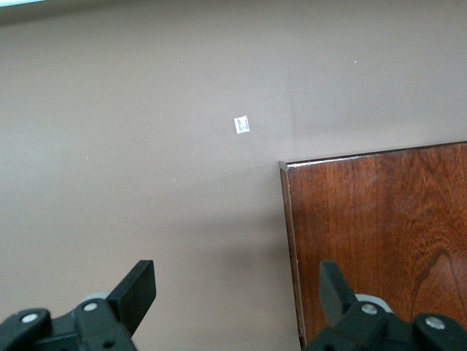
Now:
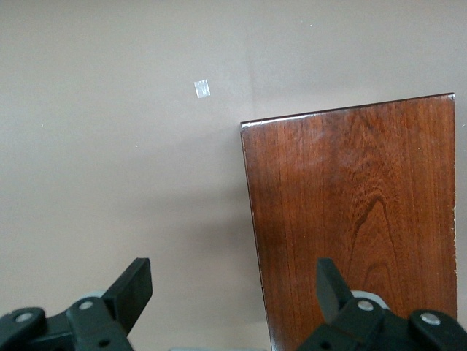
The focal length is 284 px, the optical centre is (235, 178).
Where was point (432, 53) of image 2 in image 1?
out of view
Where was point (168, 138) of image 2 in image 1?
[205, 173]
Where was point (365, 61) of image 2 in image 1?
[414, 97]
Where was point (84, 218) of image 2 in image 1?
[118, 250]
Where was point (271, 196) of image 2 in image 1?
[318, 243]
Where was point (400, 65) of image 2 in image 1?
[455, 100]
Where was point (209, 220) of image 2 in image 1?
[244, 259]
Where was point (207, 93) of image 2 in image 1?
[247, 129]
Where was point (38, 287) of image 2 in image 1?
hidden
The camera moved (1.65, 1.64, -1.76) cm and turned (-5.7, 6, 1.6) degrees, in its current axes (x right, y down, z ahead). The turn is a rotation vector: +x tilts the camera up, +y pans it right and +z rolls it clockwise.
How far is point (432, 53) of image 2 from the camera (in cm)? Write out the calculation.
Match in image 1: out of view, so can't triangulate
Depth by eye: about 51.8 cm
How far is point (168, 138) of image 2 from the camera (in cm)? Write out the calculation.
Match in image 1: (205, 173)
Lens distortion: small
With the camera's turn undone = (205, 173) rotated by (5.7, -6, -1.6) degrees = (174, 146)
Parallax in y = 146 - 138 = 8 px, too small to triangulate
Depth by eye: about 53.8 cm
